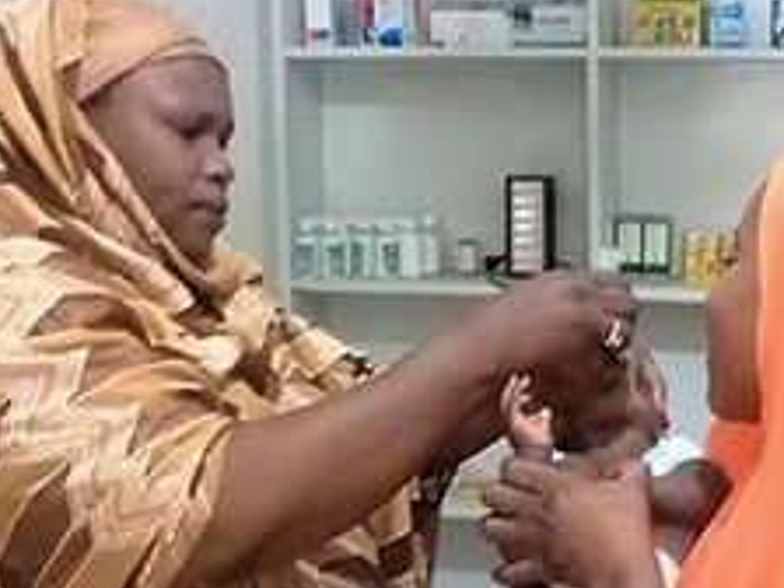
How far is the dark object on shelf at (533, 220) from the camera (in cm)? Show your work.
Edges: (528, 174), (530, 276)
True size: about 14.0 cm
Size in the image = sqrt((530 - 528)^2 + (276 - 174)^2) = 102 px
Focal length: about 1640 px
Depth = focal length * true size / size in the image = 1640 * 14.0 / 102 = 225.1 cm
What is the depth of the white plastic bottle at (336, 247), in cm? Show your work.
Edges: (333, 218), (336, 277)
True size: about 8.1 cm
Size in the image = sqrt((336 - 333)^2 + (277 - 218)^2) = 59 px
Depth = focal length * true size / size in the image = 1640 * 8.1 / 59 = 225.2 cm
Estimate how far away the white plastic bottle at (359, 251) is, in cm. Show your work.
Edges: (359, 218), (359, 277)
True size: about 8.0 cm
Size in the image = 277 - 218 = 59 px
Depth = focal length * true size / size in the image = 1640 * 8.0 / 59 = 222.4 cm
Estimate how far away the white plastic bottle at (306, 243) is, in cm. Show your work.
Edges: (306, 216), (308, 277)
True size: about 8.3 cm
Size in the image = sqrt((308 - 306)^2 + (277 - 216)^2) = 61 px
Depth = focal length * true size / size in the image = 1640 * 8.3 / 61 = 223.1 cm
